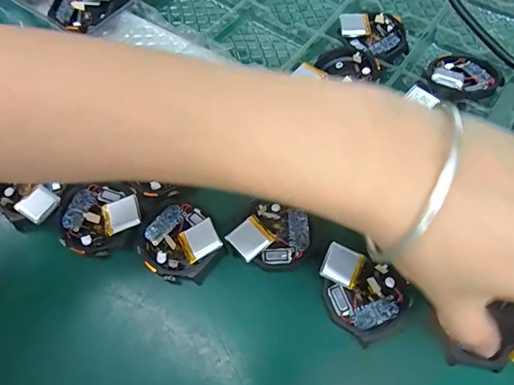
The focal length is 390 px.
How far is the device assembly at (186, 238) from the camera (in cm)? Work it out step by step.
Opposite edges: (146, 221), (210, 271)
Actual span: about 5.0 cm
Span in pixels = sqrt((210 - 146)^2 + (271 - 221)^2) = 81 px
Depth = focal length * actual span / span in pixels = 390 * 5.0 / 81 = 24.1 cm
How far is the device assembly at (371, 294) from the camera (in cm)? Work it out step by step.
Opposite edges: (363, 254), (363, 348)
Actual span: about 5.5 cm
Span in pixels = 348 - 254 = 94 px
Depth = focal length * actual span / span in pixels = 390 * 5.5 / 94 = 22.8 cm
